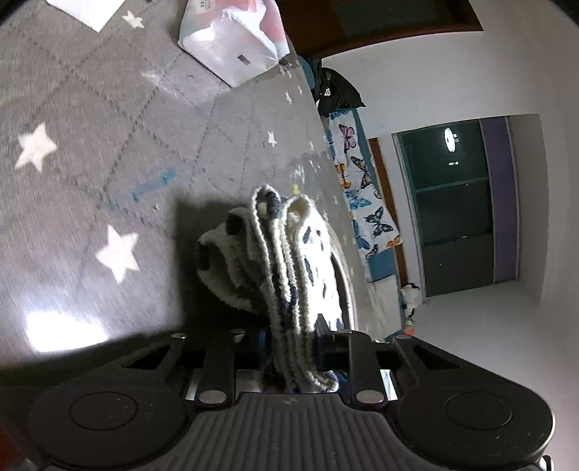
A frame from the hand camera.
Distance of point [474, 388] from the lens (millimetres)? The camera is 52 mm from point [474, 388].
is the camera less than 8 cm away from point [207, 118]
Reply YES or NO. NO.
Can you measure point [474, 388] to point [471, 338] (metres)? Approximately 2.831 m.
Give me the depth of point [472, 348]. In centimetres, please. Point [472, 348] sits about 203.5 cm away.
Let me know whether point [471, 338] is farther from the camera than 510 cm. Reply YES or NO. NO.
